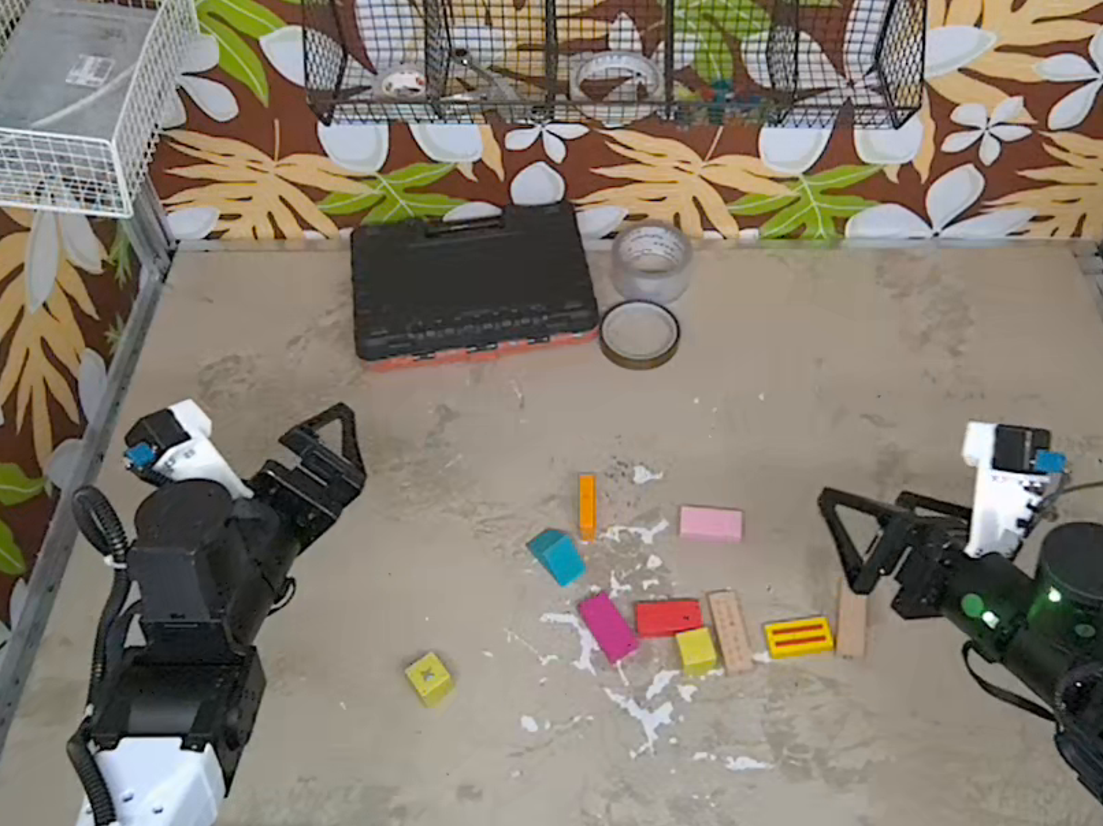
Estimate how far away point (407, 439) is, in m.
1.053
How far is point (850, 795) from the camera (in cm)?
83.7
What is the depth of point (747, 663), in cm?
89.4
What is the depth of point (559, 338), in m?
1.102
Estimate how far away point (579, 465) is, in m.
1.037
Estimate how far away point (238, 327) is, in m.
1.168
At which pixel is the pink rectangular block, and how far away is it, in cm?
(699, 524), 97.5 cm
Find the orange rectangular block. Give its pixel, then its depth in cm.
(587, 488), 98.8 cm
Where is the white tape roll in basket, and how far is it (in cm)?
(620, 80), 109.8 cm
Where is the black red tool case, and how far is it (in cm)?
(446, 290), 114.4 cm
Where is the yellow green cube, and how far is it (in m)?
(427, 676), 0.870 m
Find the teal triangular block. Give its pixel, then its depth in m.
(564, 557), 0.951 m
